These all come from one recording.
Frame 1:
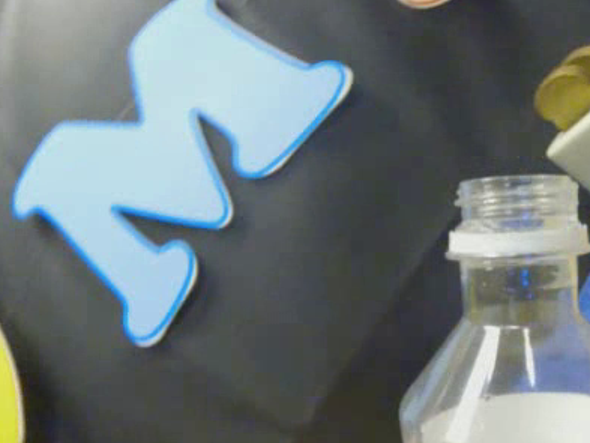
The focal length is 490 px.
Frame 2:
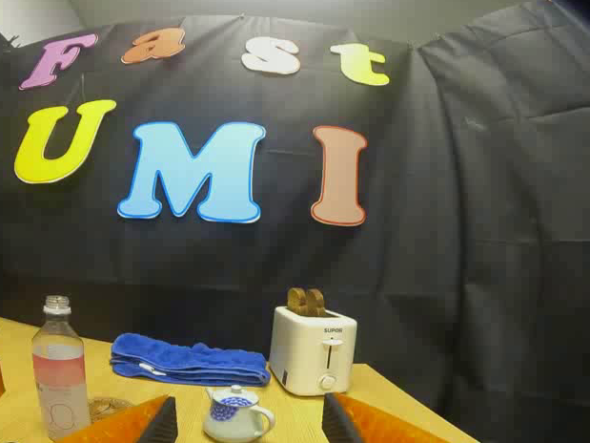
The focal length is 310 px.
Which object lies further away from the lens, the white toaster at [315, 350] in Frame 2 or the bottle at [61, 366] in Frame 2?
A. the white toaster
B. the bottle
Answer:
A
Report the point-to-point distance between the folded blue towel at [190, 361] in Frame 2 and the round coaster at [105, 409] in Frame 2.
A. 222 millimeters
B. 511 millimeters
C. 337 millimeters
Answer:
A
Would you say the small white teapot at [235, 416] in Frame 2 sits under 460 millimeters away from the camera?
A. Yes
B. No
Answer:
A
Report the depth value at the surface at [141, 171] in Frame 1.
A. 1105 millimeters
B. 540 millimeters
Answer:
B
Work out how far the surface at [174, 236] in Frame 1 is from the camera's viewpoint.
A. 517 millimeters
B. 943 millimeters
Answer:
A
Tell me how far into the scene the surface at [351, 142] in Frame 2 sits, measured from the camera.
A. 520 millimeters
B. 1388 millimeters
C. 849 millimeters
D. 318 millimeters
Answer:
C
